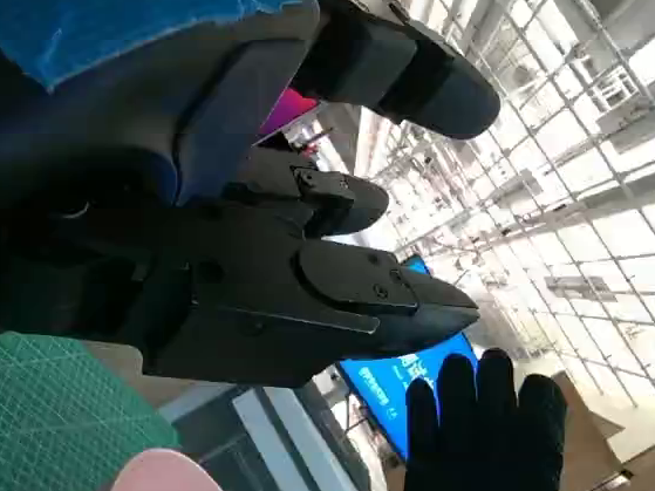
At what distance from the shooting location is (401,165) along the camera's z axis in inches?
201.14

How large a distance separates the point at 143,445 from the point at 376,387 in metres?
0.87

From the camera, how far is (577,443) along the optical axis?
10.143 ft

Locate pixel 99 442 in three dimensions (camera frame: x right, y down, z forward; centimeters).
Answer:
(-21.5, 18.5, 41.9)

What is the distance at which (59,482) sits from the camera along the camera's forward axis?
0.34 m

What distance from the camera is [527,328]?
5.25 meters

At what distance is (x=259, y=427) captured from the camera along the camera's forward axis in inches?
39.52

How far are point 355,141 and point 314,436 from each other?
3.99 metres

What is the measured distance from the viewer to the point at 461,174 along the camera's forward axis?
529.0 centimetres

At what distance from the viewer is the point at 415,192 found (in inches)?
203.79

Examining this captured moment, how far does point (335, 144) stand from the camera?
4.64 meters

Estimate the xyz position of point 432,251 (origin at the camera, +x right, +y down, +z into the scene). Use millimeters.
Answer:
(1203, 68, 5322)

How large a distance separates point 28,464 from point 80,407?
0.10 metres

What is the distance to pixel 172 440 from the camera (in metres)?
0.56

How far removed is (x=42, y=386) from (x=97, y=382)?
0.08m

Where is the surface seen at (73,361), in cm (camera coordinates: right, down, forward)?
(-25.4, 11.6, 44.6)

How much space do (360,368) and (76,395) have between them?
3.004 feet

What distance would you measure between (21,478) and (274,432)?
2.417ft
